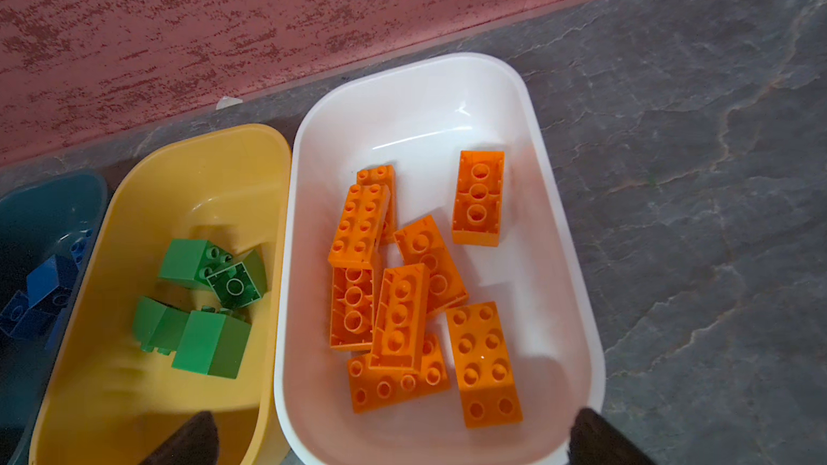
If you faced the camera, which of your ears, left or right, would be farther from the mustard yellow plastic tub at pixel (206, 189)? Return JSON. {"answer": "left"}
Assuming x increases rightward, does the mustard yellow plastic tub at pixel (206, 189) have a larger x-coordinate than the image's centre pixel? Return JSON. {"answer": "no"}
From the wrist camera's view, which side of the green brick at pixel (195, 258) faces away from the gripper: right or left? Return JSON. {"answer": "left"}
